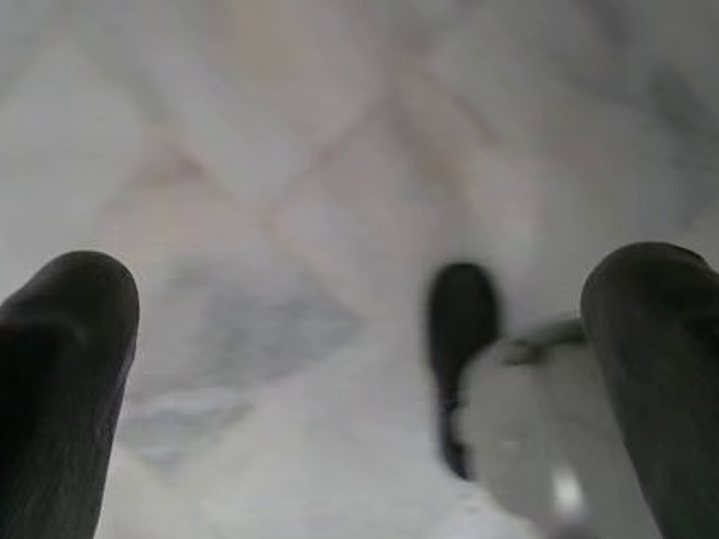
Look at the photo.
1. Let me know the depth of point (247, 483). A rough figure will do.
Around 25 inches
2. Depth of point (128, 136) from the viewer? A rough figure will do.
Around 24 inches
3. I need the actual distance from point (247, 483) to point (128, 136), not the on-screen one. A rough figure will do.
Around 13 inches
4. What's the camera depth reading for point (286, 415)? A rough figure will do.
Around 24 inches
5. What distance separates point (362, 424) from the camera? A rough figure will do.
Around 24 inches
6. Quick check: how far is point (208, 237) from point (288, 179)? A rough figure will do.
Around 3 inches
